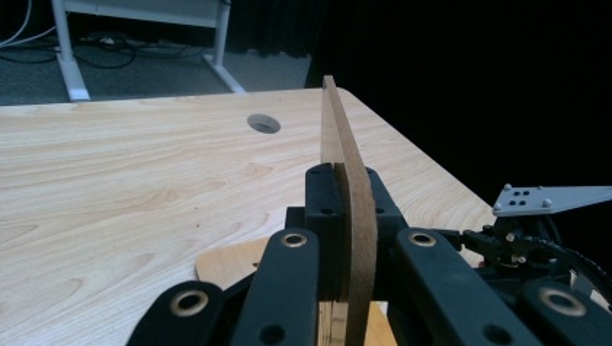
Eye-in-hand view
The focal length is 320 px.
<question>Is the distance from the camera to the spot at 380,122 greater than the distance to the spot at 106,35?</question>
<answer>nope</answer>
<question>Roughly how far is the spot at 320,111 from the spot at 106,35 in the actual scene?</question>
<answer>1.567 m</answer>
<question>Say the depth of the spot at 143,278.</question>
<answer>0.244 m</answer>
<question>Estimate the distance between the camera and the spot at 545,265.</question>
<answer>0.249 m</answer>
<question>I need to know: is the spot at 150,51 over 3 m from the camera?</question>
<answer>nope</answer>
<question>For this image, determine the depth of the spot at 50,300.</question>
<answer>0.214 m</answer>
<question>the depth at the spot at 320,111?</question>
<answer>0.541 m</answer>
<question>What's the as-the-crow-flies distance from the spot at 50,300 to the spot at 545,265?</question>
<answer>0.369 m</answer>
